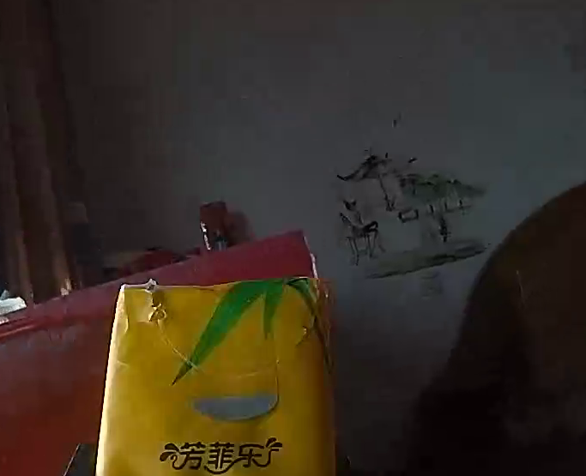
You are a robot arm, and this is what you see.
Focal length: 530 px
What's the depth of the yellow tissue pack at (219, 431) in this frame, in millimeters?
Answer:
98 millimeters
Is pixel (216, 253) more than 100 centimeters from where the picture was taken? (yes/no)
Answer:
no
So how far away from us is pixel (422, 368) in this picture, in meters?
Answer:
1.893 meters
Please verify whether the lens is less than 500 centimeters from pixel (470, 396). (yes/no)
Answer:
yes
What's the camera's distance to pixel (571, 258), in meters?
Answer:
1.911 meters
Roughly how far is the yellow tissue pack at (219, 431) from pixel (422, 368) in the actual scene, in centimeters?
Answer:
191.5 centimeters
